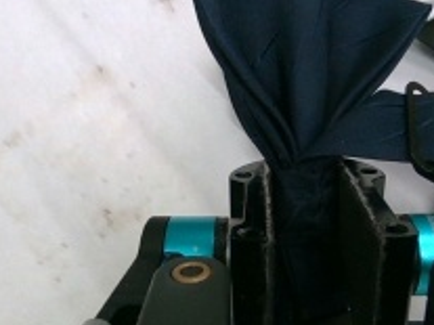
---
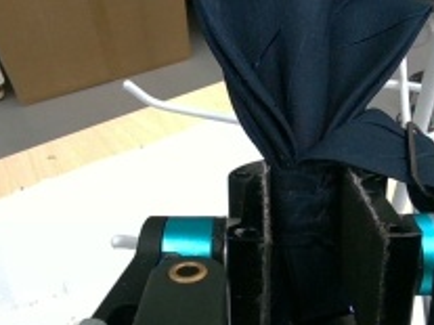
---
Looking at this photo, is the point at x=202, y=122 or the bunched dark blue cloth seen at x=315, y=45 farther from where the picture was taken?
The point at x=202, y=122.
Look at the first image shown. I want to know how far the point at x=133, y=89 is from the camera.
Roughly 21.7 cm.
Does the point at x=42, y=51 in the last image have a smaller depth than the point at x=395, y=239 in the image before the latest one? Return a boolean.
False
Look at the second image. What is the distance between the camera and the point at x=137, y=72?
Roughly 210.3 cm.
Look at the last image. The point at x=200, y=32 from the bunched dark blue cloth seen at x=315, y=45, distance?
Roughly 239.3 cm.
